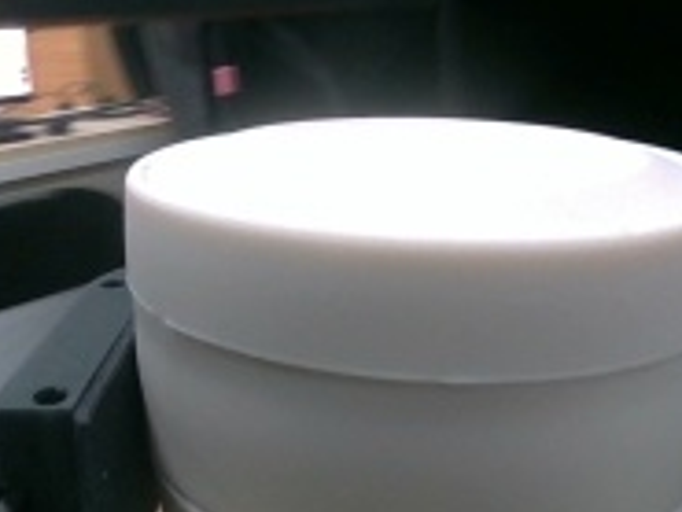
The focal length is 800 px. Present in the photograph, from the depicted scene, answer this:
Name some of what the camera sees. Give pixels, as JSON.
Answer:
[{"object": "lid", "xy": [433, 355]}]

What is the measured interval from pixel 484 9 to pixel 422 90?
383mm

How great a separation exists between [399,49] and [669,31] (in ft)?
2.16

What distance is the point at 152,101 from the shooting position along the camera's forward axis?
6.668ft

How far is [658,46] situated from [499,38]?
9.62 inches

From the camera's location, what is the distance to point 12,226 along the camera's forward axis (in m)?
0.93

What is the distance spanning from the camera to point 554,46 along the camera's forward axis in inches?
43.71

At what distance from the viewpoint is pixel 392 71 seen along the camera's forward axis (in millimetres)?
1587

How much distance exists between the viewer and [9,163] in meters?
1.57

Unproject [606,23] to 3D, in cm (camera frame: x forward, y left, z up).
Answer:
(104.5, -34.3, 30.1)

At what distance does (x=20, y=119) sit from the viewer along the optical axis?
1913mm

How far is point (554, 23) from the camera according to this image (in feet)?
3.61

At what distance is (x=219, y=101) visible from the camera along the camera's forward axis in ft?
5.20

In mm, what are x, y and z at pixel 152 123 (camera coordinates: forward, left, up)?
(1842, 434, 305)
